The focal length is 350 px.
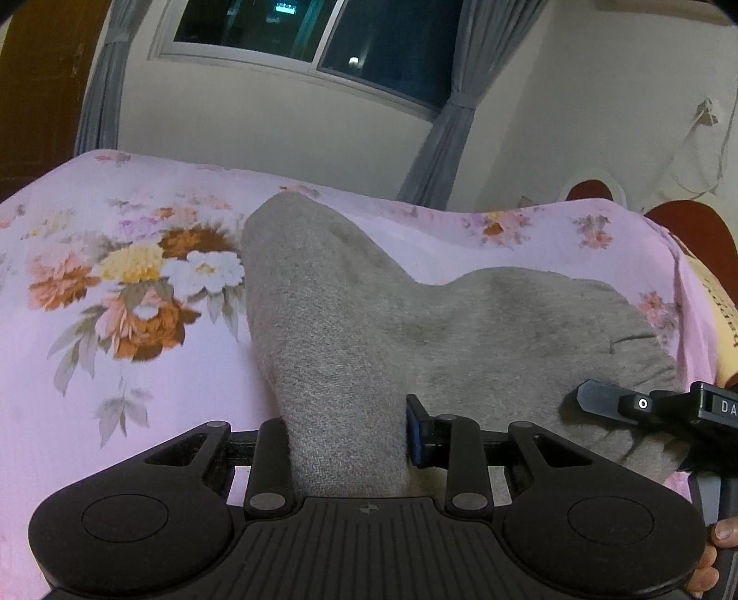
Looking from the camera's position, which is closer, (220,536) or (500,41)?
(220,536)

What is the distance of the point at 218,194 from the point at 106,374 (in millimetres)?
610

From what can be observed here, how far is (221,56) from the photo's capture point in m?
1.217

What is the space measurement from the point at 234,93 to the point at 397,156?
0.954 metres

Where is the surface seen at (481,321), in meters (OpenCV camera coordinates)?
(0.061, 0.001, 0.180)

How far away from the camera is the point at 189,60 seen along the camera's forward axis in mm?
1161

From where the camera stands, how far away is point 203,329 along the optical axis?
369mm

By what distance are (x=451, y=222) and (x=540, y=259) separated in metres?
0.360

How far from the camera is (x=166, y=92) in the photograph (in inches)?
47.59

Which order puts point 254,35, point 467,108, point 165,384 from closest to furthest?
point 165,384, point 254,35, point 467,108

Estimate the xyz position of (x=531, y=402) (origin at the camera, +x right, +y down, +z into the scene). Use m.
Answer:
(0.079, 0.040, 0.151)

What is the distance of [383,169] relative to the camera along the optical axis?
178.7 centimetres

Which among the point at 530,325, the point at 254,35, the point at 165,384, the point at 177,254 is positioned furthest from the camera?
the point at 254,35

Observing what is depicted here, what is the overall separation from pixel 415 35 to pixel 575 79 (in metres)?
0.901

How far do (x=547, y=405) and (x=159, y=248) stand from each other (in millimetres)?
552

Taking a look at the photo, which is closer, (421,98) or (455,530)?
(455,530)

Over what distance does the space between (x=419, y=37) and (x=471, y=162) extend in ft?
2.702

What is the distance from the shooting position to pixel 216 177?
85.3 centimetres

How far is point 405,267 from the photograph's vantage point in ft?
2.340

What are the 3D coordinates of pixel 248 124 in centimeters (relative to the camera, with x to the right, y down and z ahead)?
(-60.4, -97.4, 144.7)

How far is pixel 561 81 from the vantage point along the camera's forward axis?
4.436 ft

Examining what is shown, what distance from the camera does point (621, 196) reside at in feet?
3.534

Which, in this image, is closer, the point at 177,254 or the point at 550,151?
the point at 177,254
